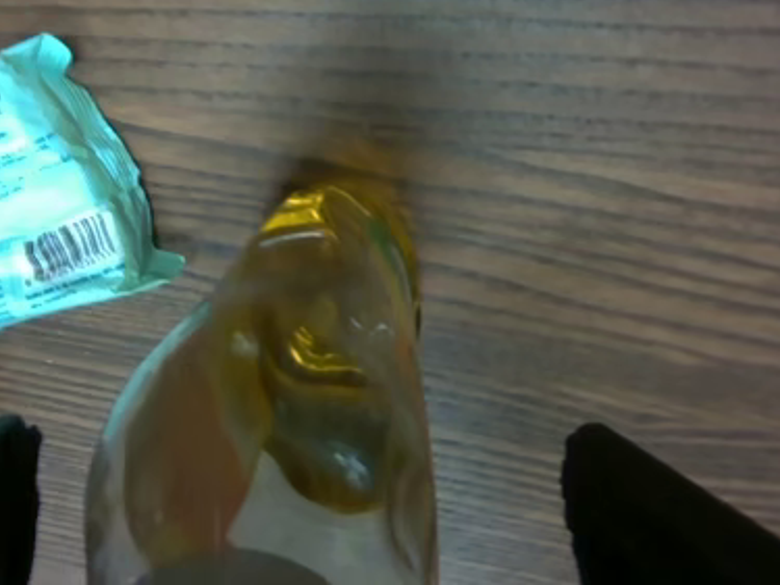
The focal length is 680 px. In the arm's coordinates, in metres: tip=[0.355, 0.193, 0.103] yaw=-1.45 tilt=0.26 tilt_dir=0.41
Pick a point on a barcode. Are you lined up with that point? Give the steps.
Barcode: pixel (71, 248)
Where the gripper would land: (347, 258)
Error right in the image ~ -0.076 m
Error up in the image ~ 0.005 m
Image right, in the arm's axes = (cos(yaw), sin(yaw)) = (cos(-1.45), sin(-1.45)) = (0.121, -0.993)
Image up, in the arm's axes = (-sin(yaw), cos(yaw)) = (0.993, 0.121)
Move = error right * image right + error up * image up = -0.076 * (0.121, -0.993) + 0.005 * (0.993, 0.121) = (-0.004, 0.076) m
Goal = tip + move = (0.355, 0.193) + (-0.004, 0.076) = (0.351, 0.269) m
Distance to move = sqrt((-0.004)**2 + 0.076**2) = 0.076 m
Lined up (within 0.02 m)? 0.076 >= 0.02, so no
